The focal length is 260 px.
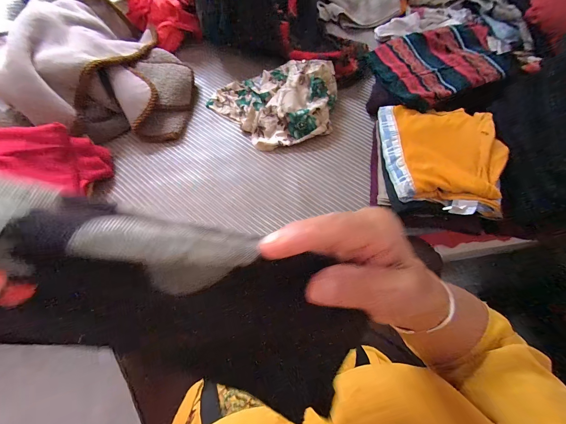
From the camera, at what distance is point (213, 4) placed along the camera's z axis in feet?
2.184

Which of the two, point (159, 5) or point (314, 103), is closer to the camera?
point (314, 103)

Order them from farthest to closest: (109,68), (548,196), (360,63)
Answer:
1. (360,63)
2. (109,68)
3. (548,196)

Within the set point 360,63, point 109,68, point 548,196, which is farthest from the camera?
point 360,63

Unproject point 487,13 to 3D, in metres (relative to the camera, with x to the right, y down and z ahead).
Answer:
(0.520, -0.505, 0.669)

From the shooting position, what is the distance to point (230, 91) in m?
0.664

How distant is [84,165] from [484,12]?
3.313ft

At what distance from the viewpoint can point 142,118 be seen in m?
0.583

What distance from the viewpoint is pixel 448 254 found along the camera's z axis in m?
0.632

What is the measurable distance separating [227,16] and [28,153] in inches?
21.49

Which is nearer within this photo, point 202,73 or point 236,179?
point 236,179

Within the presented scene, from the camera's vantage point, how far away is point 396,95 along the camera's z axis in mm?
586

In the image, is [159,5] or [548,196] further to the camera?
[159,5]

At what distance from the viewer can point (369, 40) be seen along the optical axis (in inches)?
28.16

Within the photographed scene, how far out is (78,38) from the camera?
1.887ft

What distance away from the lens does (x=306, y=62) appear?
0.601m

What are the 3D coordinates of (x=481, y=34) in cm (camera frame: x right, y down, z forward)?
(45.6, -40.8, 60.5)

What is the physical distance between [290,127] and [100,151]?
1.342ft

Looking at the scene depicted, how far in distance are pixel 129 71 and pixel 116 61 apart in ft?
0.093

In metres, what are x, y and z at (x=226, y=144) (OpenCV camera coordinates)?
(-0.134, -0.158, 0.619)

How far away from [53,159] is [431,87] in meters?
0.769

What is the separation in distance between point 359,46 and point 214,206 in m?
0.557

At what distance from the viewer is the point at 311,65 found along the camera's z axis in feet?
1.958
